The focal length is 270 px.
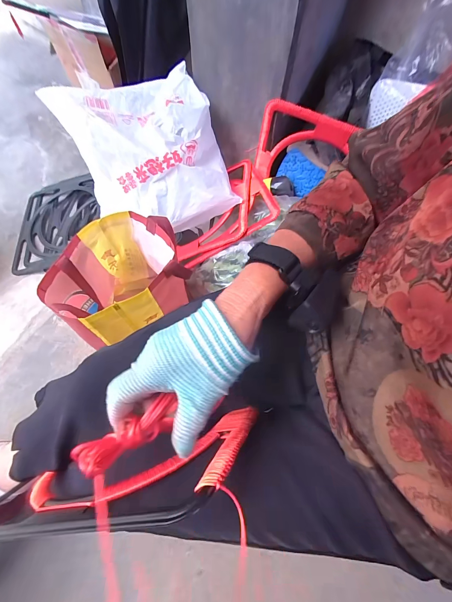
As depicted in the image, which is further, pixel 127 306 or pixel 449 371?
pixel 127 306

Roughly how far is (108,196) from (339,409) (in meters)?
0.698

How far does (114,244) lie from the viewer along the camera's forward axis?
0.633 m

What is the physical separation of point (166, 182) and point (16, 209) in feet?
2.120

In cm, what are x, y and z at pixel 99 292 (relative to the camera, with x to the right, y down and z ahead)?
(-28.2, -2.0, 61.3)

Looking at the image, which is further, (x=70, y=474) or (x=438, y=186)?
(x=70, y=474)

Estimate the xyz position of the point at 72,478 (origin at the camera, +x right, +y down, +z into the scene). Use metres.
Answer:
(-0.193, 0.223, 0.346)

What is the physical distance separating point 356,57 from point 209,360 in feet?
2.400

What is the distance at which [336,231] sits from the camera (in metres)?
0.280

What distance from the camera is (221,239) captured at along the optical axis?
0.640 metres

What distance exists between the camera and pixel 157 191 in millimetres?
647

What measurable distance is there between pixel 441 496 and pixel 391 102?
28.85 inches

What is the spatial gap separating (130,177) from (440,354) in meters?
0.678

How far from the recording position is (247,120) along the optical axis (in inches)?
27.93

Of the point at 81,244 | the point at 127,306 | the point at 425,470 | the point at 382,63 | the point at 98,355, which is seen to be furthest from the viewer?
the point at 382,63

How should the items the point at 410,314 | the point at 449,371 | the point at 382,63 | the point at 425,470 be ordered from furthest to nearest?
the point at 382,63 > the point at 425,470 > the point at 410,314 > the point at 449,371

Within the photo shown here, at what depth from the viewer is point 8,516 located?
0.503 meters

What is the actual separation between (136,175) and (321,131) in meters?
0.427

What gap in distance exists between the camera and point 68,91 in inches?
23.70

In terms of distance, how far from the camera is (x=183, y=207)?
2.159ft

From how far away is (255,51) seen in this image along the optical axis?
0.533 meters

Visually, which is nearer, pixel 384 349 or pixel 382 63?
pixel 384 349

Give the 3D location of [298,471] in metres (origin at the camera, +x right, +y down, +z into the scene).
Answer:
(0.072, 0.169, 0.272)
